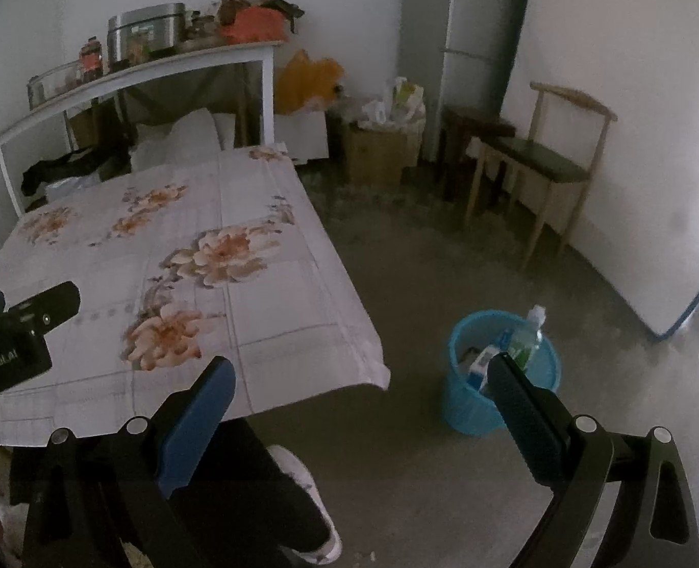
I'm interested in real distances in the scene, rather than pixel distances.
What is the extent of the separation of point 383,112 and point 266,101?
0.806 m

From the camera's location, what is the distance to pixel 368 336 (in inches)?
11.60

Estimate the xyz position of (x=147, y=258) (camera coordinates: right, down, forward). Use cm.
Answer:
(-25.1, -2.9, 33.0)

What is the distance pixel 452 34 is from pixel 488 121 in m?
0.599

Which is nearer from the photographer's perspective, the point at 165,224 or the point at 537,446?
the point at 537,446

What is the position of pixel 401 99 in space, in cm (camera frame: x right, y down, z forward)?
(30.4, -111.3, 164.5)

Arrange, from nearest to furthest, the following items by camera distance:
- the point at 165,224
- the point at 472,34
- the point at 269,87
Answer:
1. the point at 165,224
2. the point at 269,87
3. the point at 472,34

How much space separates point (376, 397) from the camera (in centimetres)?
72.5

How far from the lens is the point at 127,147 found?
1.025 metres

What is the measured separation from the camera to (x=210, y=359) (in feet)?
0.771

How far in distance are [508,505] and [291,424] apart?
0.538 metres

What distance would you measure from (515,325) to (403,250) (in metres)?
0.592

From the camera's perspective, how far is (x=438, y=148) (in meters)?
1.622

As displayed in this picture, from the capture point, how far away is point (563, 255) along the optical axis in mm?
1184

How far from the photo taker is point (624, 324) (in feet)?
2.871

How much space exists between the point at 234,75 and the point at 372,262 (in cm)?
135.9

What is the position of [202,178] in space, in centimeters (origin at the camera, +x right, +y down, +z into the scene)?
(-26.9, -18.9, 50.3)

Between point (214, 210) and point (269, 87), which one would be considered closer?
point (214, 210)

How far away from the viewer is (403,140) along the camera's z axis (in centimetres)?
142.3

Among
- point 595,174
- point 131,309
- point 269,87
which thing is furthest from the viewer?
point 595,174

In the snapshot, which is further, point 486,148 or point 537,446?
point 486,148

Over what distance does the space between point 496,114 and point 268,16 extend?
4.601 ft

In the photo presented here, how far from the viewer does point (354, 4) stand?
1406 millimetres
